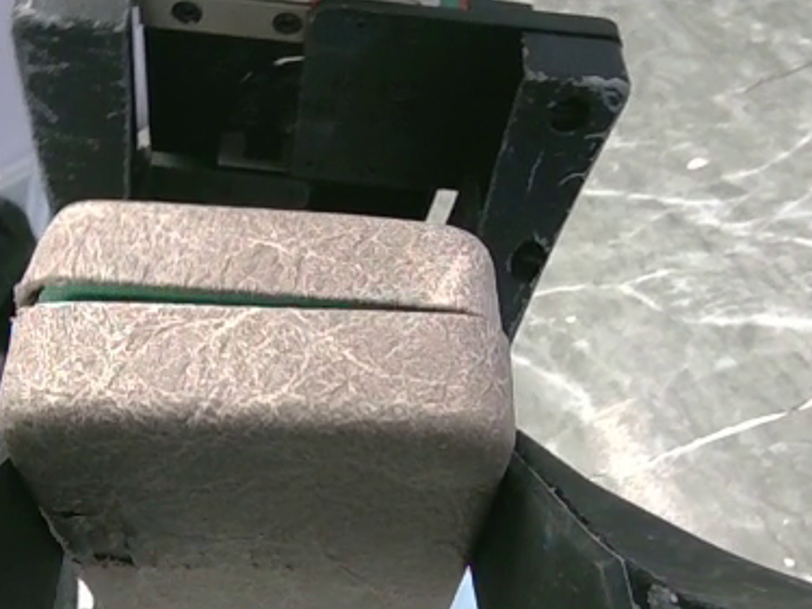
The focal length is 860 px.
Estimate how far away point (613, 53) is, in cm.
16.0
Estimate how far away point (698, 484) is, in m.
0.411
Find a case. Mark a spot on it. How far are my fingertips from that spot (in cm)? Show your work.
Where the fingertips would meet: pixel (267, 426), depth ≈ 14.9 cm
Case: pixel (260, 456), depth ≈ 10.5 cm
Forward = object depth − fingertip depth = 10.5 − 14.9 = -4.4 cm
Right of the fingertips ≈ 0.1 cm
Down from the fingertips ≈ -0.2 cm
Straight-line distance = √(forward² + right² + down²) = √((-4.4)² + 0.1² + (-0.2)²) = 4.4 cm
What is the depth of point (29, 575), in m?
0.119
